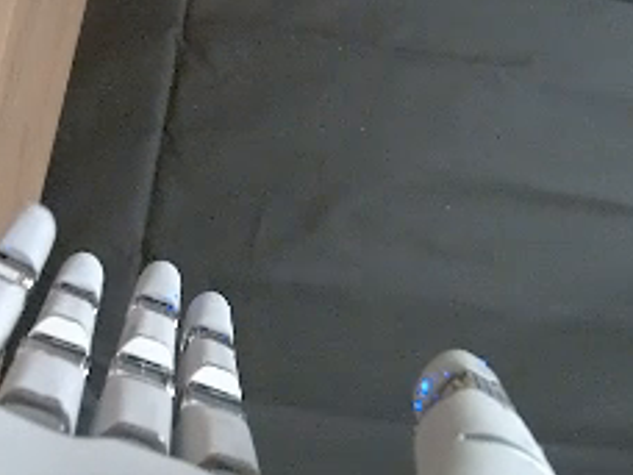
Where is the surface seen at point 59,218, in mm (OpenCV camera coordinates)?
(-206, -15, 466)

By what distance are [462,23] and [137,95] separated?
0.28 meters

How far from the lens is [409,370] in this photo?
1.749 feet

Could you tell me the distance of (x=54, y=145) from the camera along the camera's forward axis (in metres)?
0.47

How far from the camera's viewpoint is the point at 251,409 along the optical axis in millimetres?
495

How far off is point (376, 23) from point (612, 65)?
0.688 feet

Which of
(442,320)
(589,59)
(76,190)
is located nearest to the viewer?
(76,190)

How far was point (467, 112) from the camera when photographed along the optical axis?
56.8 cm

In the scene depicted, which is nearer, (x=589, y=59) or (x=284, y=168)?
(x=284, y=168)

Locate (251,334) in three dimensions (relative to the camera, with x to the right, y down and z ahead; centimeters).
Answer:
(-5.6, 7.4, 49.9)

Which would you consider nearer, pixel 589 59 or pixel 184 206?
pixel 184 206

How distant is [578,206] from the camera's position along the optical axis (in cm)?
58.7

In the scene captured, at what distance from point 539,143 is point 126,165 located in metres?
0.35

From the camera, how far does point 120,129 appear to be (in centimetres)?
48.8

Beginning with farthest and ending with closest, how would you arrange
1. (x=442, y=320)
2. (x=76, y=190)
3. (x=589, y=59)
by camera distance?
(x=589, y=59), (x=442, y=320), (x=76, y=190)

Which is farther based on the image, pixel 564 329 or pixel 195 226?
pixel 564 329

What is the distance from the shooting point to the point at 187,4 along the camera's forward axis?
1.689 feet

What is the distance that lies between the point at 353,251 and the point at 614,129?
250 millimetres

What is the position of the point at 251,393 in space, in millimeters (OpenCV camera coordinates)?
(-55, 118, 496)

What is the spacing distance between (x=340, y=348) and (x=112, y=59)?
0.29 metres

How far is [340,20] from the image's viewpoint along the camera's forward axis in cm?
54.7

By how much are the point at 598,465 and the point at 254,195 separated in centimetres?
36.6

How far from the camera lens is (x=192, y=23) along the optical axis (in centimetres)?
51.4
